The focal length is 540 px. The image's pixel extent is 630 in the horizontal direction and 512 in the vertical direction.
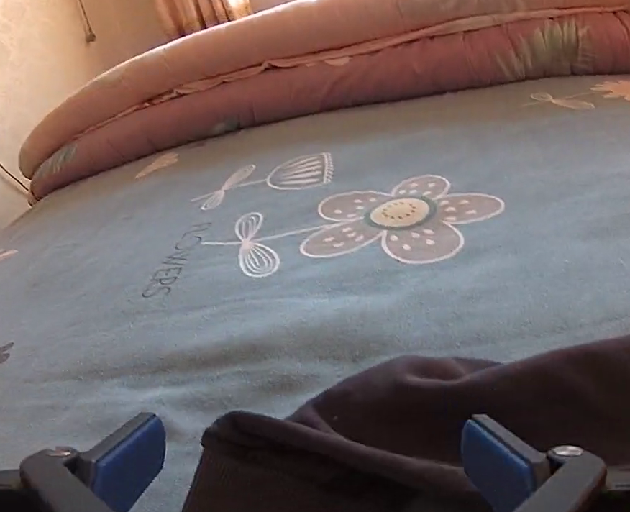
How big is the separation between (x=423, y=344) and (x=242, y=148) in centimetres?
57.3

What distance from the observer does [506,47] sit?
788 millimetres

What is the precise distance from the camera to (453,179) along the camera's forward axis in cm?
50.7

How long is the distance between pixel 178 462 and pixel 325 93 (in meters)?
0.724

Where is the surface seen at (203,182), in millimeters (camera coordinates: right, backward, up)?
(-148, -703, 99)

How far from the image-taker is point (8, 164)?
1583 mm

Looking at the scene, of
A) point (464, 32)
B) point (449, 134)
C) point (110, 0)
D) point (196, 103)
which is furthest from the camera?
point (110, 0)

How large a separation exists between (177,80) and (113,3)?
67.53 inches

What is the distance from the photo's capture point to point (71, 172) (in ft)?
3.380

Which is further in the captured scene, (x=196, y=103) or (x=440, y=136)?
(x=196, y=103)

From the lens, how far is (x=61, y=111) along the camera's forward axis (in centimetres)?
103.9

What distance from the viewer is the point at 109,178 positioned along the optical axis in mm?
926

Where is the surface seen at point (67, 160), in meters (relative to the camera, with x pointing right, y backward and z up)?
(-0.518, -1.034, 0.209)

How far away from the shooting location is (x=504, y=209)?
0.427 metres

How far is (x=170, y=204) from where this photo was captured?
660 mm

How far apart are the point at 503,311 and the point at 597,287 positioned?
6.6 cm

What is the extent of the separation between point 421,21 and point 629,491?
86.1 centimetres

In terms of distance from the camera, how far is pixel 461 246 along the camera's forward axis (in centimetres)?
39.3

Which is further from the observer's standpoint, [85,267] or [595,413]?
[85,267]

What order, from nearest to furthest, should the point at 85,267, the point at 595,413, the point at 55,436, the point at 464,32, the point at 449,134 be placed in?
the point at 595,413 < the point at 55,436 < the point at 85,267 < the point at 449,134 < the point at 464,32

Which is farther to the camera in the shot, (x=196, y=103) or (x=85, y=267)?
(x=196, y=103)

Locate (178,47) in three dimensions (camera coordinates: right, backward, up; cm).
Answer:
(-25.8, -95.1, 40.1)

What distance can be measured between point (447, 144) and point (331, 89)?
33.6 centimetres
